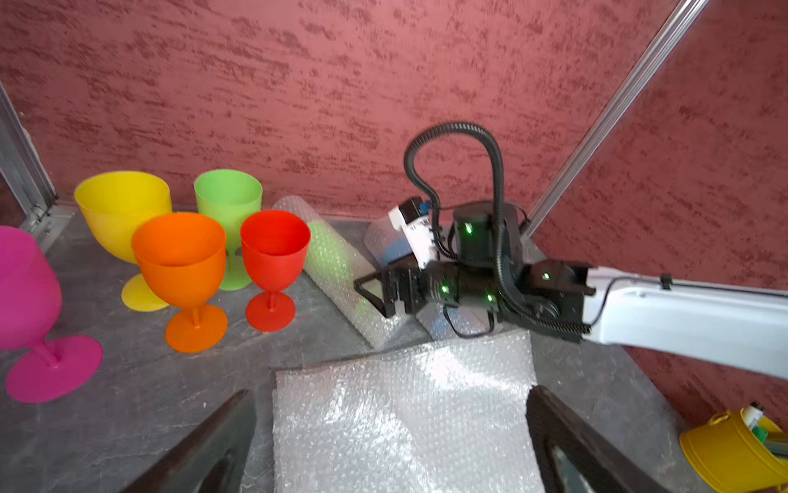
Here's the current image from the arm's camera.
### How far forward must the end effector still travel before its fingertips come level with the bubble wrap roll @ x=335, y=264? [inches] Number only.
13.4

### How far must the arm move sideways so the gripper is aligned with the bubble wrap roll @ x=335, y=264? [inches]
left: 3.7

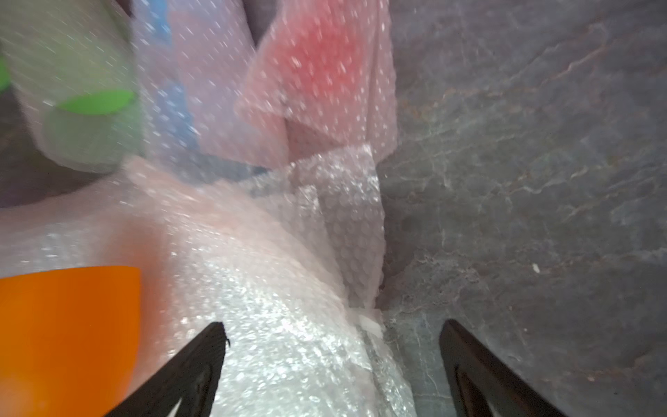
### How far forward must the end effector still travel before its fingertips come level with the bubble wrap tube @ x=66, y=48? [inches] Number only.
5.9

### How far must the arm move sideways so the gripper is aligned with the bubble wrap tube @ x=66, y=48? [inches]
left: 8.2

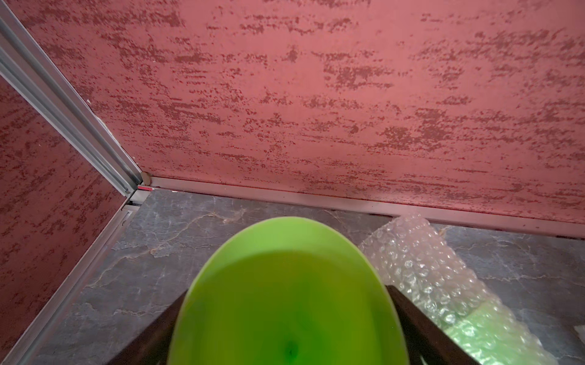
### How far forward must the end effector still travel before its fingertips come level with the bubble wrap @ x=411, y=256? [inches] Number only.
2.2

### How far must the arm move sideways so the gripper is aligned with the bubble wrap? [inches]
right: 3.7

